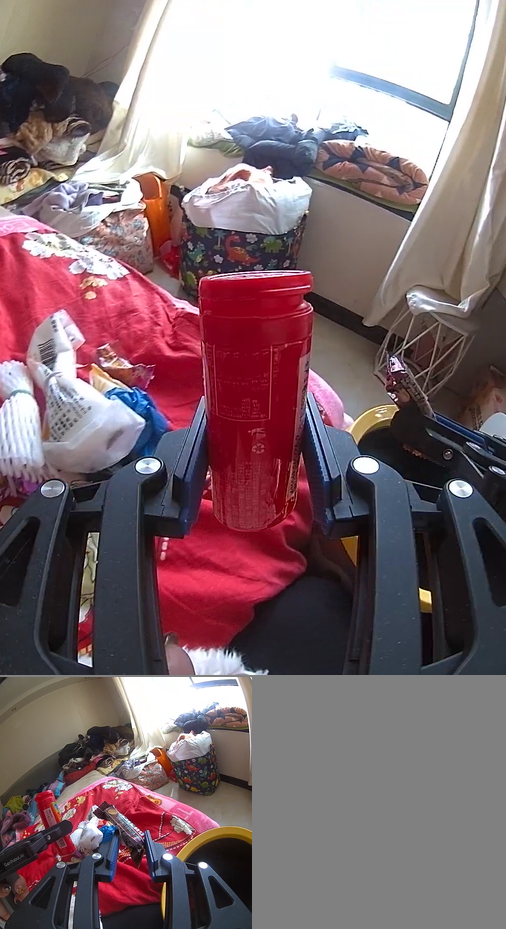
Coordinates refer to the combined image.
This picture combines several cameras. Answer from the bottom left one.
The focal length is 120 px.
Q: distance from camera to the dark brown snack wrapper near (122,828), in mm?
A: 114mm
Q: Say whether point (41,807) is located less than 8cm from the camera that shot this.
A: no
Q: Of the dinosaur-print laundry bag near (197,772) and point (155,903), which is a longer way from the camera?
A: the dinosaur-print laundry bag near (197,772)
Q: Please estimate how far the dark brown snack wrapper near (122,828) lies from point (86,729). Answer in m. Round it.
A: 2.70m
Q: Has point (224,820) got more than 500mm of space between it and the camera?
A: yes
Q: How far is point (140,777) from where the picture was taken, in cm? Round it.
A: 144cm
